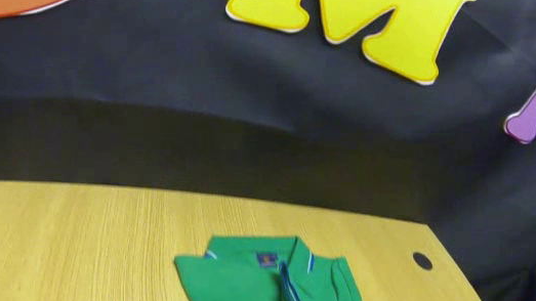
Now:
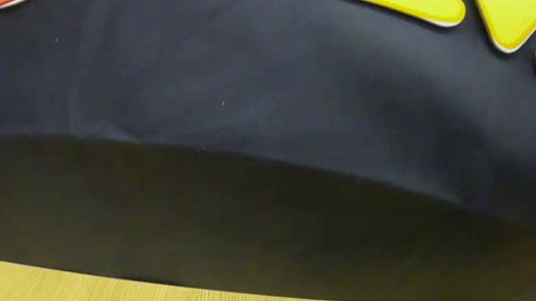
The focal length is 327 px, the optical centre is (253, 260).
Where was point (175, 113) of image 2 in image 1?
[130, 87]
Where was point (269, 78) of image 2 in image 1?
[180, 69]
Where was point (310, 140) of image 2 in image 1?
[201, 101]
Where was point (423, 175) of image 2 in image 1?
[269, 118]
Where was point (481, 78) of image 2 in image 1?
[312, 61]
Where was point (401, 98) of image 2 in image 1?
[254, 77]
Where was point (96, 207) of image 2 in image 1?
[80, 139]
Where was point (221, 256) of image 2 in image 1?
[151, 166]
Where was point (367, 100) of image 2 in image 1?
[234, 79]
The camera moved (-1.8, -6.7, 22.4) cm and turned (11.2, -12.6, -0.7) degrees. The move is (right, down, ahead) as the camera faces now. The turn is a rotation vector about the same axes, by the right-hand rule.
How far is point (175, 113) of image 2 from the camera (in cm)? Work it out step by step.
In image 1: (130, 87)
Lens distortion: too large to triangulate
Depth ≈ 21.7 cm
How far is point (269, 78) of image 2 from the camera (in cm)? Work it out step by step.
In image 1: (180, 69)
Lens distortion: too large to triangulate
Depth ≈ 20.1 cm
